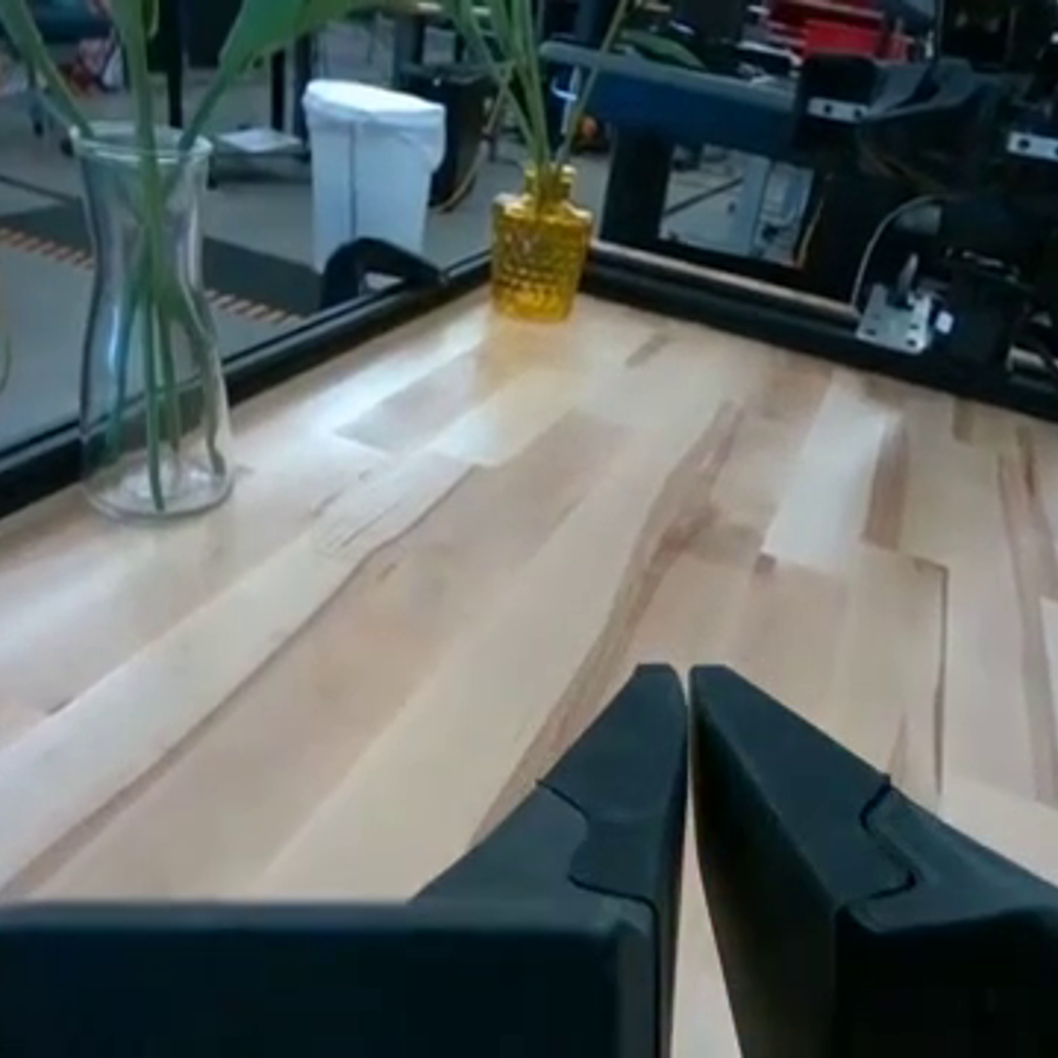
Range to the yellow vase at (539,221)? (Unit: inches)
Looks like 26in.
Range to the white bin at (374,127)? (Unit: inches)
Looks like 121in.
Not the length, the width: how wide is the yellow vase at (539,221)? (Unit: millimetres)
Maybe 68mm.
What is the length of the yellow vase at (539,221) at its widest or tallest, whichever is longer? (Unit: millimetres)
I make the yellow vase at (539,221) about 98mm.
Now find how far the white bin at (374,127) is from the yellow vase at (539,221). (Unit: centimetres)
Just about 275cm.
